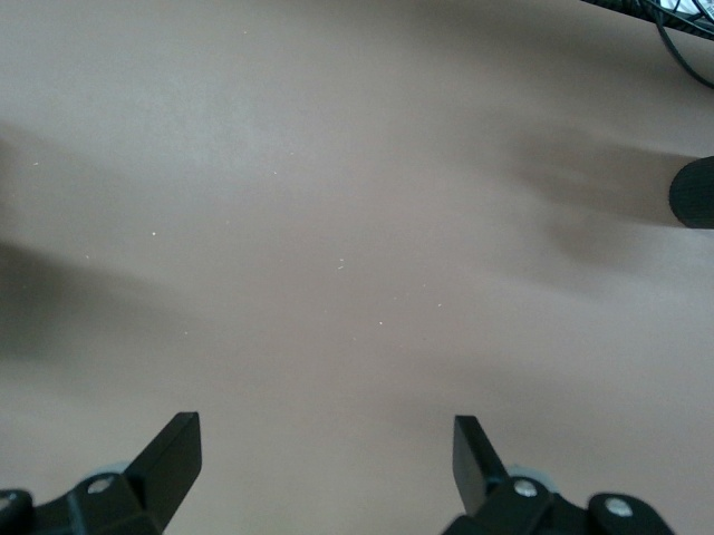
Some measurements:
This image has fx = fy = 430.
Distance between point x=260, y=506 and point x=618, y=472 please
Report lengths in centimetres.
approximately 53.4 centimetres

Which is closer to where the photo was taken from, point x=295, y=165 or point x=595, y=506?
point x=595, y=506

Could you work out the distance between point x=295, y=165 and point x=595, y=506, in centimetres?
approximately 54.8 centimetres

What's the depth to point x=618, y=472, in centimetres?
approximately 62.9 centimetres

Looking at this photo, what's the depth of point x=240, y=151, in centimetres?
approximately 58.8 centimetres

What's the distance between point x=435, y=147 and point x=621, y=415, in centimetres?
approximately 46.9 centimetres

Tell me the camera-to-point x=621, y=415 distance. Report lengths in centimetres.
approximately 61.9 centimetres

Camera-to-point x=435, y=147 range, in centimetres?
approximately 58.3 centimetres

